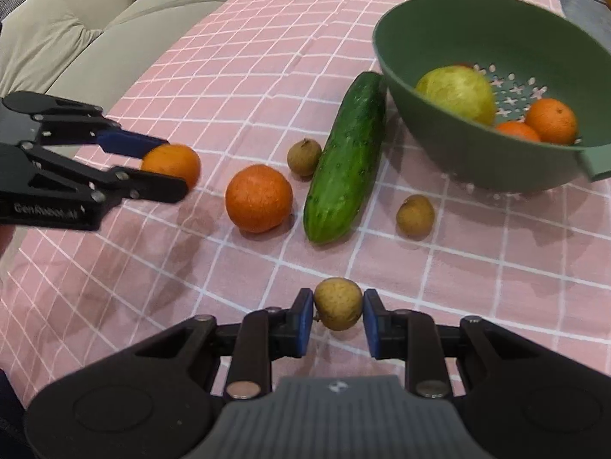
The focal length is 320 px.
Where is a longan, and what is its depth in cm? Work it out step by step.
Location: (337, 303)
Opposite edges: (338, 277), (338, 331)
Size in the image = 331 - 277 = 54 px
Physical size ~ 2.3 cm
Distance = focal length * physical size / size in the image = 320 * 2.3 / 54 = 13.6 cm
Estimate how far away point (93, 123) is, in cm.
16.3
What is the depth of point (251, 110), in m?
0.298
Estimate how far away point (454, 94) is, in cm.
18.7
